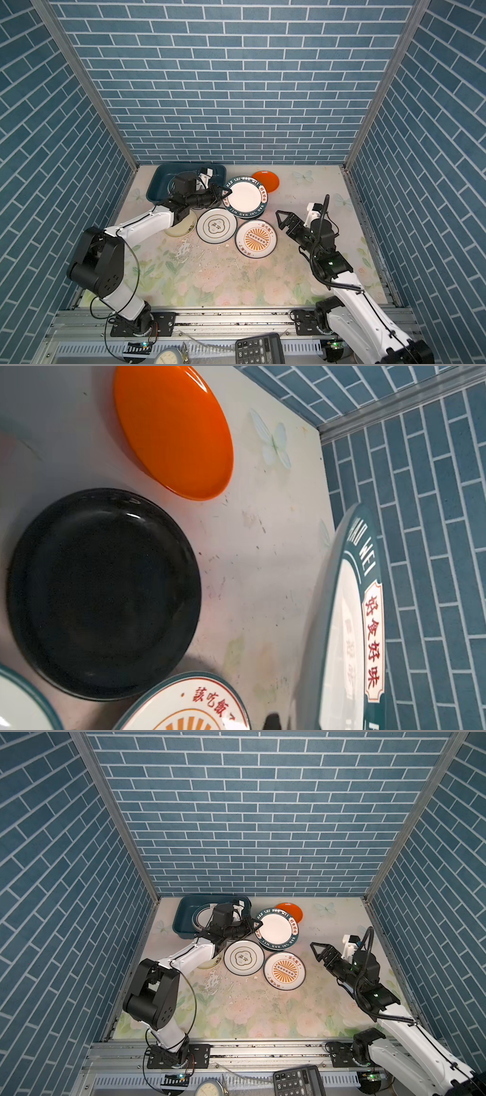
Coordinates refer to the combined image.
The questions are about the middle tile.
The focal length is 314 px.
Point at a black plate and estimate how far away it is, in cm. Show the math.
Location: (105, 592)
Edge pixels: (6, 595), (200, 595)
Apparent size = 200 - 6 = 194 px
True size: about 14.5 cm
Depth = focal length * true size / apparent size = 314 * 14.5 / 194 = 23.5 cm
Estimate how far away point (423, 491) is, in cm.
68.3
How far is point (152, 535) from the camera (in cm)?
27.8
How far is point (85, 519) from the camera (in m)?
0.232
